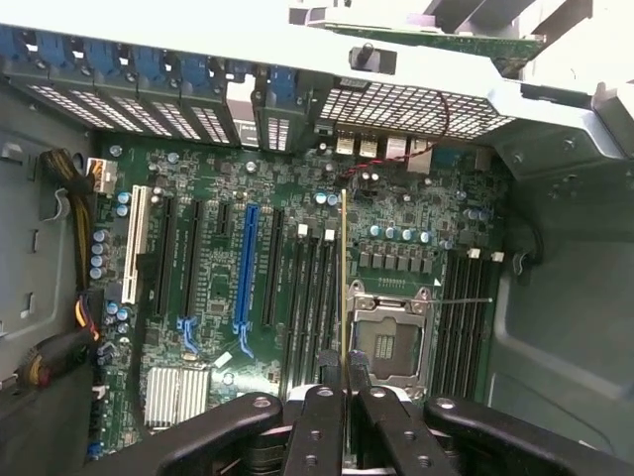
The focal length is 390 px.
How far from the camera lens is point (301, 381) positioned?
30.6 centimetres

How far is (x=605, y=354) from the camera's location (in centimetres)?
21.8

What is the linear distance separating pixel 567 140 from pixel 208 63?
18.5 centimetres

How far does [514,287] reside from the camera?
0.31 metres

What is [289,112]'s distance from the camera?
0.639 feet

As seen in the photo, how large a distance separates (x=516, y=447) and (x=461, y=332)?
0.824 feet

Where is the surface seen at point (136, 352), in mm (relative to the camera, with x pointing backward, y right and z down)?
(-290, -134, 82)

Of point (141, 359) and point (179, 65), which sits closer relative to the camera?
point (179, 65)

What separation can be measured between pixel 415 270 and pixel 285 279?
10.3 cm

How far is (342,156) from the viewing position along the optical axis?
298 millimetres

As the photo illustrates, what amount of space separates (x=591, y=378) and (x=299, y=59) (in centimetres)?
23.7

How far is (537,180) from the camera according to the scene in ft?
0.85

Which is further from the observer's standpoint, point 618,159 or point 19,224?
point 19,224

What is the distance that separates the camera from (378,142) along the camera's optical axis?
11.67 inches

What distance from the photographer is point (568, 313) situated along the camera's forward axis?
0.824 feet

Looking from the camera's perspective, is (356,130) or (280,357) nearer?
(356,130)

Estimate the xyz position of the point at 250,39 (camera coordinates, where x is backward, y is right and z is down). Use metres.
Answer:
(-0.149, -0.025, -0.078)

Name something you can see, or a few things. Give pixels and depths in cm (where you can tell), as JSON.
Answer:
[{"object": "motherboard", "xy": [415, 210], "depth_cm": 31.5}, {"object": "processor socket", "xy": [390, 342], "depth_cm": 31.4}, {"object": "ram", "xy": [344, 277]}]
